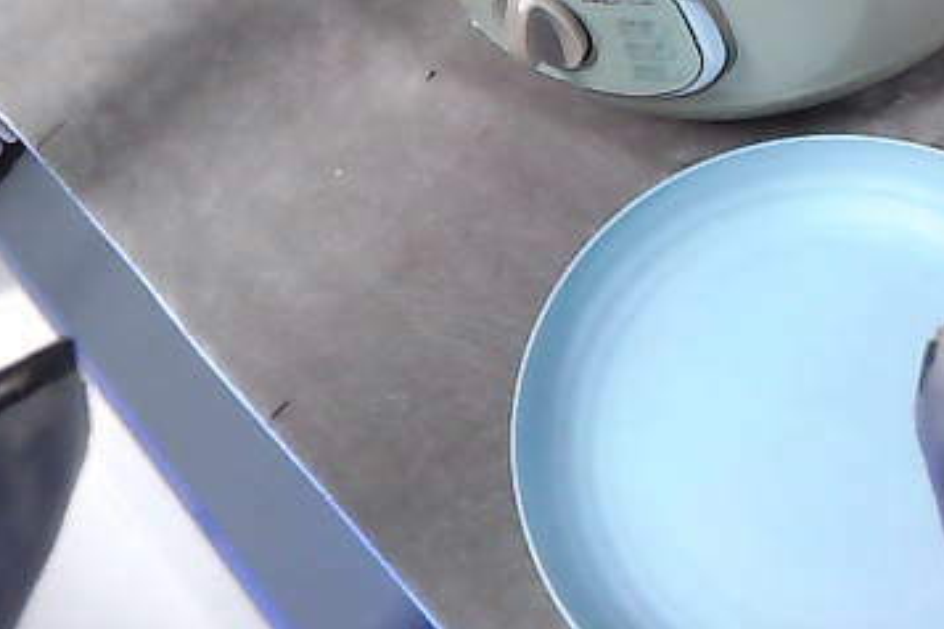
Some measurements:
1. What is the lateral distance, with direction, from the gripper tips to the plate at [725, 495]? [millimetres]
right 71 mm
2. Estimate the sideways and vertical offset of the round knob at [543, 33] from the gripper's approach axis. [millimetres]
right 13 mm, down 41 mm
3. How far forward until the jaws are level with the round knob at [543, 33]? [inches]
approximately 11.0 in
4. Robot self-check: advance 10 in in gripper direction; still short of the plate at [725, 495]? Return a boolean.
false
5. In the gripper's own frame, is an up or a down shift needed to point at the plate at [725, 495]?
down
